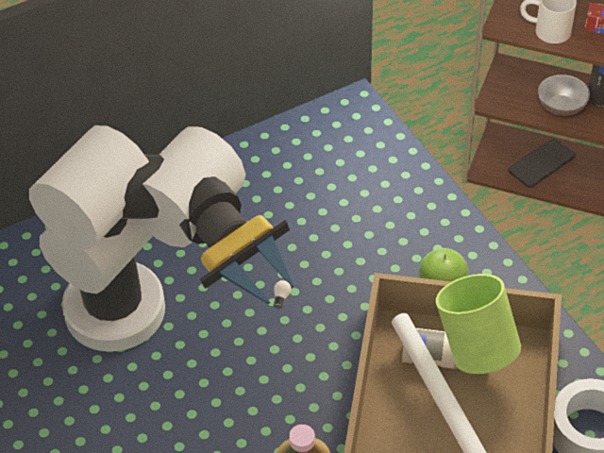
measured distance the bulb @ column 280, row 293 to pixel column 211, row 137	25 centimetres
depth reading for the mug @ column 479, row 328	180 centimetres
pixel column 141, row 276 observed depth	201 centimetres
camera range to pixel column 211, row 137	183 centimetres
the bulb @ column 280, row 293 depth from viewpoint	171 centimetres
pixel column 70, row 298 compared to pixel column 354, row 78, nearer	pixel column 70, row 298
